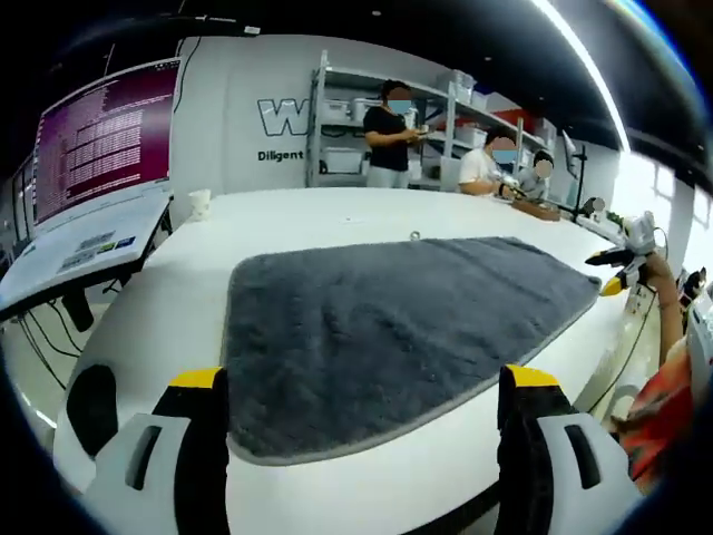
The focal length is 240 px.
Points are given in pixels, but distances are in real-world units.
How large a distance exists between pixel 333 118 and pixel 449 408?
2395 mm

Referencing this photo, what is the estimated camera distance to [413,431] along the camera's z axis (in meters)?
0.146

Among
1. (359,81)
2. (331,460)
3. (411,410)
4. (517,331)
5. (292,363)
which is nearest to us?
(331,460)

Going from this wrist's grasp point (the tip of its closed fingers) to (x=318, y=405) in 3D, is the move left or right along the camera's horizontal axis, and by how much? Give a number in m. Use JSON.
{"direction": "left", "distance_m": 0.033}

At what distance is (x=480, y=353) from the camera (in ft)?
0.723

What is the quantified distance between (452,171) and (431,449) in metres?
1.912

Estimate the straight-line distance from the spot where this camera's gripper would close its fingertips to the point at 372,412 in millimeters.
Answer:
75

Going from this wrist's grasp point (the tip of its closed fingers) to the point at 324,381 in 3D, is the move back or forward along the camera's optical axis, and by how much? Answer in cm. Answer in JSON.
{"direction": "forward", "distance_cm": 6.3}

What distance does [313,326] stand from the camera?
250mm

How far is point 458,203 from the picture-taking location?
1.089m

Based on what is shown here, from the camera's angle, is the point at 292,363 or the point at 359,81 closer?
the point at 292,363

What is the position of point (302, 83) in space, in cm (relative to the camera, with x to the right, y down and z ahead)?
(-67.1, -207.1, 200.8)

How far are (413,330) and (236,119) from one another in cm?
273.7

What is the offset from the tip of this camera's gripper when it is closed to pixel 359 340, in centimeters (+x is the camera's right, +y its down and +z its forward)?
(0.0, 2.5, 11.1)

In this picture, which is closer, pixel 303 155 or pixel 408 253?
pixel 408 253

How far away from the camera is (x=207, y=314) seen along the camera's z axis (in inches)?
9.81

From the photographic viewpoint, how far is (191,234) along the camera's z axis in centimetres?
51.1

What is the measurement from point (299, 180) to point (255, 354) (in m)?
2.618

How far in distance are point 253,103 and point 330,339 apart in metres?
2.749

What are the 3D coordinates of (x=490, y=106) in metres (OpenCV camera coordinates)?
(2.255, -2.814, 2.977)

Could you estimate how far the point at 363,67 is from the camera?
6.899 feet

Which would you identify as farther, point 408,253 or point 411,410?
point 408,253

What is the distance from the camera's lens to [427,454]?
0.127 metres

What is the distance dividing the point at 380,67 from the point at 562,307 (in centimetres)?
316.2

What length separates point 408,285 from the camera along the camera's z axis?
0.343m

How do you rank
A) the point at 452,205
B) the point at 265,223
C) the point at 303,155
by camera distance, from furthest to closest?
1. the point at 303,155
2. the point at 452,205
3. the point at 265,223

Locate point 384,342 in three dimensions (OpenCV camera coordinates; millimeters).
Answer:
(24, 78, 235)
